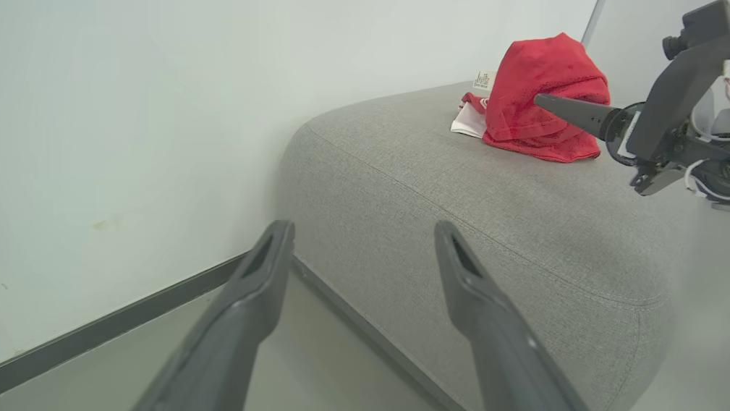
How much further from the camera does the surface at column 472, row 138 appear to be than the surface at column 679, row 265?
approximately 5.7 inches
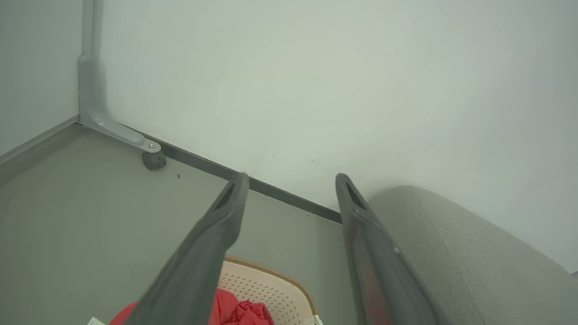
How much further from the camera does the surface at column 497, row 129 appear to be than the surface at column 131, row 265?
approximately 6.2 inches
